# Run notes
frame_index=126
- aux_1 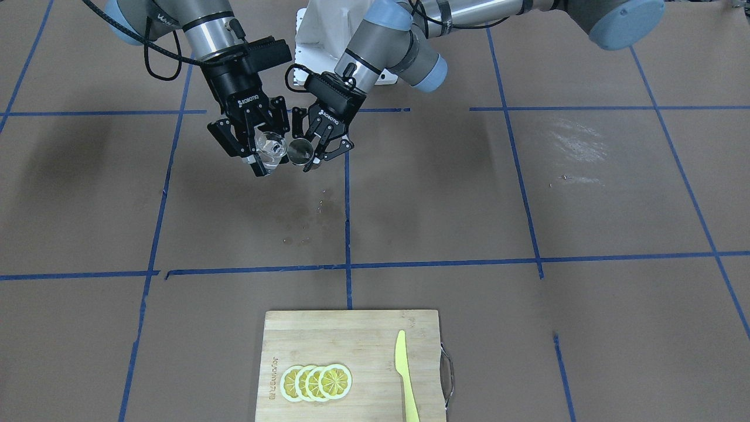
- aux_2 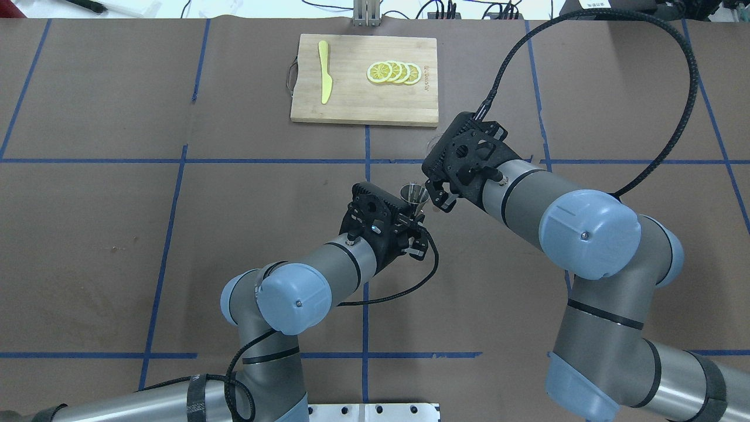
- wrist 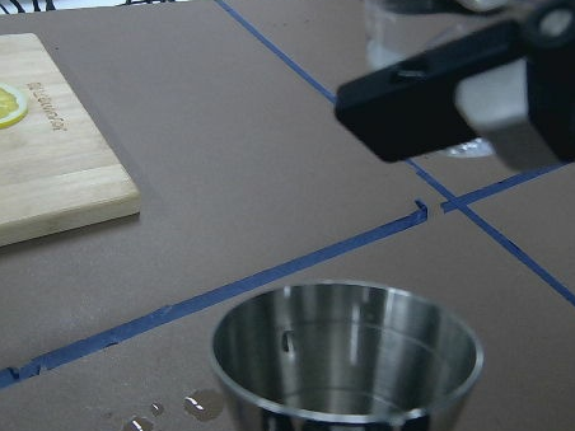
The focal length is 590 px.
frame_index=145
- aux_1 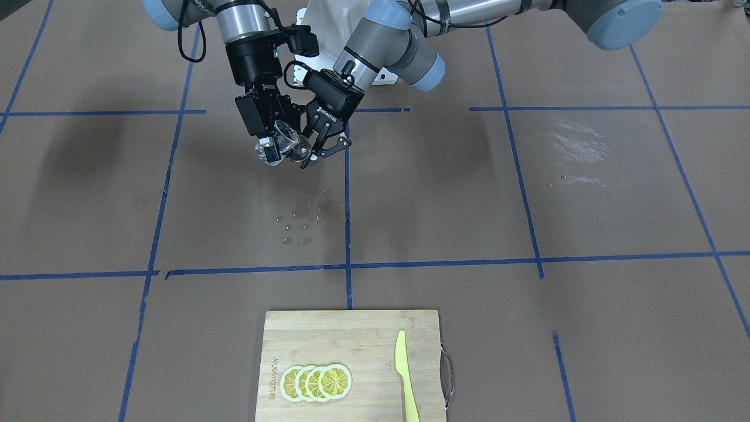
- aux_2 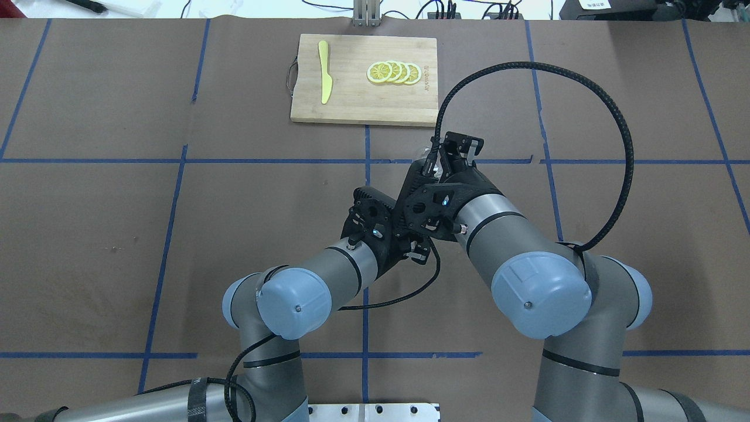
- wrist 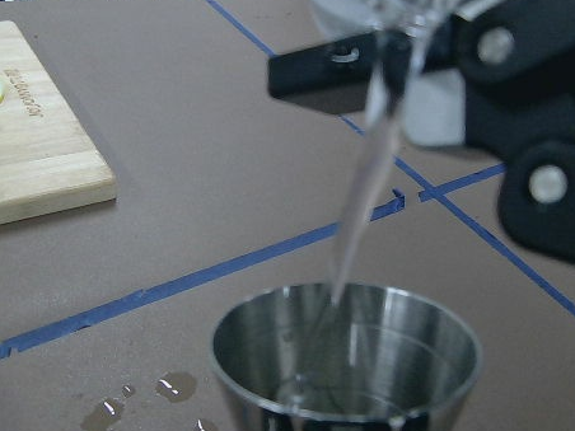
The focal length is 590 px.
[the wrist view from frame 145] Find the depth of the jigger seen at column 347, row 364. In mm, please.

Measured from the camera, the jigger seen at column 347, row 364 is 161 mm away.

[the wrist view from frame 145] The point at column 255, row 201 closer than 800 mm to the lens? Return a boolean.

True

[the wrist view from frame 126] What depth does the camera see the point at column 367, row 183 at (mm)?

Along the camera's viewing axis, the point at column 367, row 183 is 480 mm out.

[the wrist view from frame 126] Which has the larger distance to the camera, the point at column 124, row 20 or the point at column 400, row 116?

Comparing the point at column 124, row 20 with the point at column 400, row 116, the object at greater depth is the point at column 124, row 20.

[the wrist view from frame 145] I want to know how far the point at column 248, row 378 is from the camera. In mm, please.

The point at column 248, row 378 lies at roughly 152 mm from the camera.

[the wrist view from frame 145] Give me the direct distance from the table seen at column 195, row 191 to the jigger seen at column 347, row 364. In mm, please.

The real-world distance between the table seen at column 195, row 191 and the jigger seen at column 347, row 364 is approximately 283 mm.

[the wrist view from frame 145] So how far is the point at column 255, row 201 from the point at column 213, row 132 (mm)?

As the crow flies, the point at column 255, row 201 to the point at column 213, row 132 is 88 mm.

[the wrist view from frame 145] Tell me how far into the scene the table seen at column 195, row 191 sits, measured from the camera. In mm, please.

Seen from the camera, the table seen at column 195, row 191 lies at a depth of 425 mm.

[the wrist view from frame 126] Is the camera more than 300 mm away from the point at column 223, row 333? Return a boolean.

False

